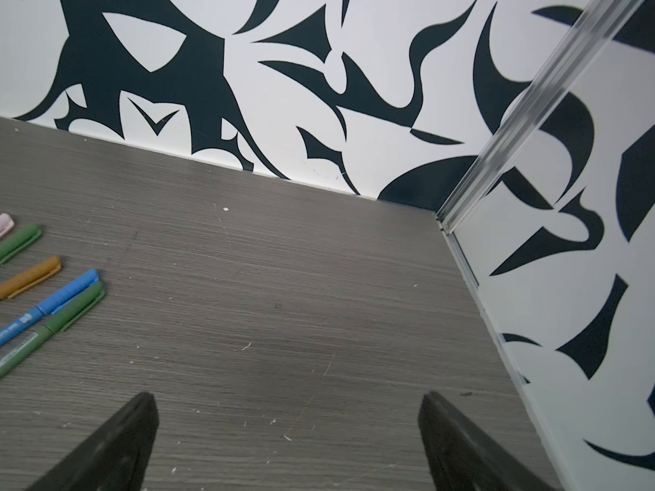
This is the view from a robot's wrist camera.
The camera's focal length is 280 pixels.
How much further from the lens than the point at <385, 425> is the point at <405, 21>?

12.4 cm

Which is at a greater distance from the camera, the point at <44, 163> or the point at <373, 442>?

The point at <44, 163>

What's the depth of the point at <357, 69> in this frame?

44.2 cm

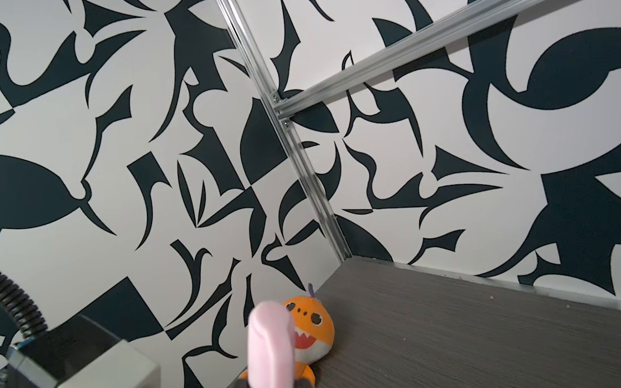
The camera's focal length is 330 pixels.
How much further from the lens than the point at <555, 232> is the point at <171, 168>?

13.8 cm

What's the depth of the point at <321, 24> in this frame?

62.9 cm

